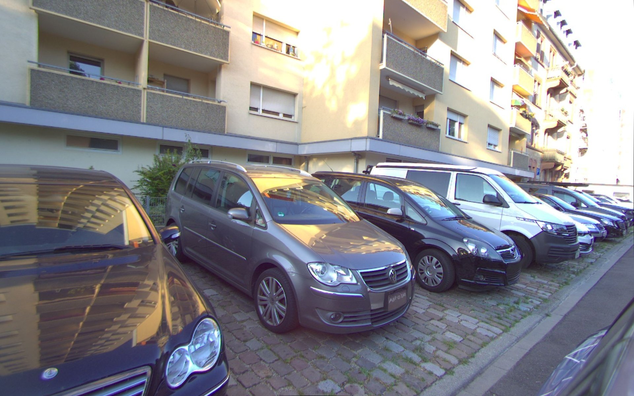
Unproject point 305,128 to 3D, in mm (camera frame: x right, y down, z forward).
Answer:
(-338, -2907, 14972)

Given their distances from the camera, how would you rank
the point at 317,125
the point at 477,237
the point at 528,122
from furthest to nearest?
the point at 528,122
the point at 317,125
the point at 477,237

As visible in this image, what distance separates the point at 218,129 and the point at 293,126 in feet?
12.2

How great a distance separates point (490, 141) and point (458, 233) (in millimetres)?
18367

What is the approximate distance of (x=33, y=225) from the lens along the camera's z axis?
3.57 m

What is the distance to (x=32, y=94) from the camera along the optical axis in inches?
359

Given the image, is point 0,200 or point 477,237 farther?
point 477,237

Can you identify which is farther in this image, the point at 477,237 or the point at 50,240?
the point at 477,237

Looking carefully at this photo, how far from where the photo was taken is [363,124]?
1240 centimetres

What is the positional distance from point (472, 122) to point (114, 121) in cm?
1693

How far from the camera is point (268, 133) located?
14140mm

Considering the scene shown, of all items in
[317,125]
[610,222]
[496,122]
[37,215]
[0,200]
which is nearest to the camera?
[0,200]

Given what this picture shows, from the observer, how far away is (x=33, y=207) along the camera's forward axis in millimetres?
3578

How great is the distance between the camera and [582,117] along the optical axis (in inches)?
1416

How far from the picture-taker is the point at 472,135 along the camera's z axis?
18.1m

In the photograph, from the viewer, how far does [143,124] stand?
1056cm

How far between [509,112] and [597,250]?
15.2 metres

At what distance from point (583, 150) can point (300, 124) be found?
3831 centimetres

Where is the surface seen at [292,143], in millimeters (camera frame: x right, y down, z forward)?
(-868, -2090, 14065)

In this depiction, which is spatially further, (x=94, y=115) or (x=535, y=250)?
(x=94, y=115)

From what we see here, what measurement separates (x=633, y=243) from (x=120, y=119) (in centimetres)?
1701

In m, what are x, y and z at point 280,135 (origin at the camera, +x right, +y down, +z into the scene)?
(-1.44, -2.51, 14.50)

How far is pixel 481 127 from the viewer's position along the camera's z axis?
18.9 metres
